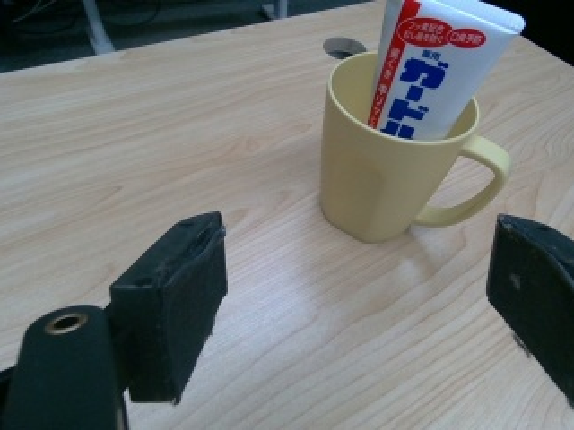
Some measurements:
Tell me if pixel column 189, row 43 is nearer to the camera than 700 mm. (yes/no) Yes.
So how much further back is pixel column 284, row 68 than pixel column 29, row 201, then (millimeters)? Tell me briefly. Close to 120 mm.
Work out how far pixel column 142, row 318 is from pixel column 515, row 255. (in millimeters) Tell me briefly. 78 mm
